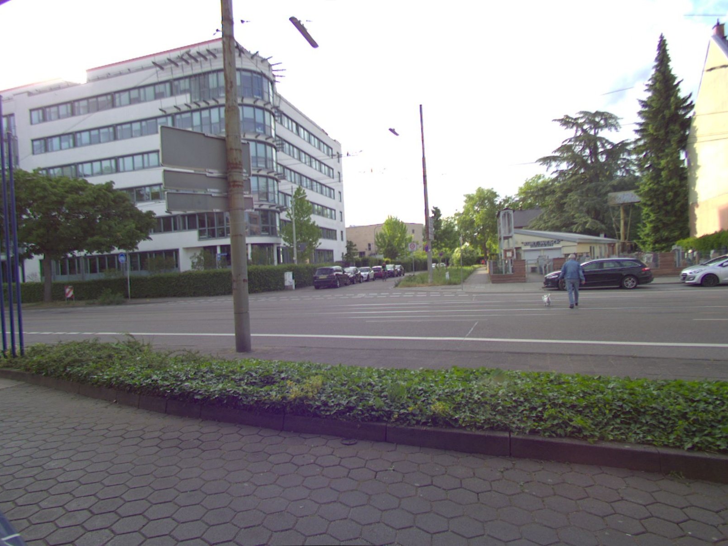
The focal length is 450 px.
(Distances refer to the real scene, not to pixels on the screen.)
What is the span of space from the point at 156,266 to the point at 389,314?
99.1ft

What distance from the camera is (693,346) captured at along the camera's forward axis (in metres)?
8.73

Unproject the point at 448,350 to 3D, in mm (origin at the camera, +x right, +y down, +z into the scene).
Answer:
(1679, 1499, 9221)

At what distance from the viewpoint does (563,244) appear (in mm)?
42011

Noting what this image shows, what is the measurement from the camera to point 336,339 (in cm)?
1109

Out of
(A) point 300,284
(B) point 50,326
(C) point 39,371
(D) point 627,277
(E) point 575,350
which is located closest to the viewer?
(C) point 39,371

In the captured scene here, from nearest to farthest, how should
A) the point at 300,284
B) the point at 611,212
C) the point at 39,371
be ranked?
1. the point at 39,371
2. the point at 300,284
3. the point at 611,212

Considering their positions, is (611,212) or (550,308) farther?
(611,212)

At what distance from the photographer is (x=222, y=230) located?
40706 millimetres

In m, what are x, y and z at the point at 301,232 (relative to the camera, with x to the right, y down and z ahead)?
(-5.76, -3.61, 41.36)

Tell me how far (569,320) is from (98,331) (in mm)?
14818

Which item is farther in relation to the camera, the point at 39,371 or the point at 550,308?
the point at 550,308

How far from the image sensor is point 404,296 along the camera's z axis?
24.4 metres

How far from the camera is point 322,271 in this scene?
33.7 meters

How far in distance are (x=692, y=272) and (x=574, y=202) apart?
5084cm

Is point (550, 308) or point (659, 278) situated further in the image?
point (659, 278)

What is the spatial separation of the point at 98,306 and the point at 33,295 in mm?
11488

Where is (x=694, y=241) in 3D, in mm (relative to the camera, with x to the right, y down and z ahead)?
(24296, -2238, 35281)

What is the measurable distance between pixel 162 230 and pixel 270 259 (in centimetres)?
1257

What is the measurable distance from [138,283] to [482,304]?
2667cm

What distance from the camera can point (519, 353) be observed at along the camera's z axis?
8.20 metres

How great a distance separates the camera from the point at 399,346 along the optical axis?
394 inches

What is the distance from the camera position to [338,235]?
7131 centimetres
